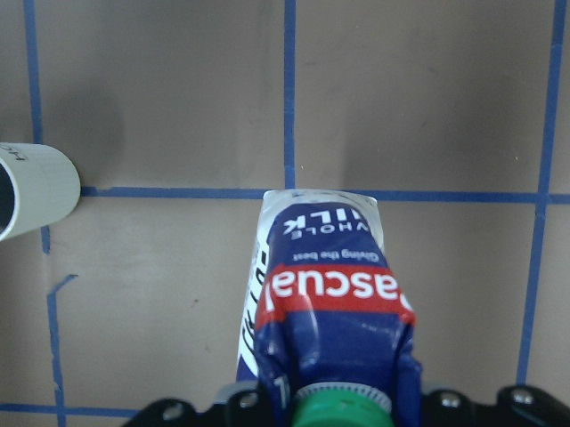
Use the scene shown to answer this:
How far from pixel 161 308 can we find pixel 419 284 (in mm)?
260

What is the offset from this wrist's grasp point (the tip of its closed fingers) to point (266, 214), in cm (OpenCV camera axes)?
(-2.2, -5.7, 5.3)

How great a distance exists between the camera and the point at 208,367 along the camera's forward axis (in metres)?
0.432

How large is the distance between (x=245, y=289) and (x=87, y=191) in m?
0.184

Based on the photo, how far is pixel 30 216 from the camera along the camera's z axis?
33.3 centimetres

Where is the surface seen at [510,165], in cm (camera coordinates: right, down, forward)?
(20.9, -4.5, 38.6)

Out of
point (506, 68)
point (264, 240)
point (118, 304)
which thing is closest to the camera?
point (264, 240)

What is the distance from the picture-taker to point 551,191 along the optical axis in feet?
1.272

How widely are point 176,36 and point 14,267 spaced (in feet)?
0.939

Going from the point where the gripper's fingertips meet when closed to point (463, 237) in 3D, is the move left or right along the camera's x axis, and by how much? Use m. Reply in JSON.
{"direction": "right", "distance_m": 0.158}

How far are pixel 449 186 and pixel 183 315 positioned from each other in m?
0.292

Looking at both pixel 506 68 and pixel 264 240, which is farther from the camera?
pixel 506 68

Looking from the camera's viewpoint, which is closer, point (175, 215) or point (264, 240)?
point (264, 240)

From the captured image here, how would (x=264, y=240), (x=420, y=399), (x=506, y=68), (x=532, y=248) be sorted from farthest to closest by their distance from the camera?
(x=532, y=248), (x=506, y=68), (x=264, y=240), (x=420, y=399)

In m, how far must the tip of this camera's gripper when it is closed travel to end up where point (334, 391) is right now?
0.045

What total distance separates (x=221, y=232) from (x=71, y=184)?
147mm

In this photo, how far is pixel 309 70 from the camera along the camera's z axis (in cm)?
38.1

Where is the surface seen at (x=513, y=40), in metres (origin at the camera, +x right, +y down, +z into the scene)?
(0.202, -0.155, 0.368)

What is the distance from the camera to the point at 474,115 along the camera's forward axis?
38.0cm

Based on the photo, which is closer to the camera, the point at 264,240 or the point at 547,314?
the point at 264,240

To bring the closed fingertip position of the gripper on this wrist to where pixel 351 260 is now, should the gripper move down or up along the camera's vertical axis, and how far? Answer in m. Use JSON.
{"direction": "up", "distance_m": 0.041}

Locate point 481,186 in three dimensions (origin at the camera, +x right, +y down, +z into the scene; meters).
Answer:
(0.183, -0.026, 0.390)

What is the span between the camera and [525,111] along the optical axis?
0.378m

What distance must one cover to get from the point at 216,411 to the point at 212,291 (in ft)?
1.051

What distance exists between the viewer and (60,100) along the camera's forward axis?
0.397 m

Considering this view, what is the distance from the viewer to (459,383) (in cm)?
42.2

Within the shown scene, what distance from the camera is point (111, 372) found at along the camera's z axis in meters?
0.438
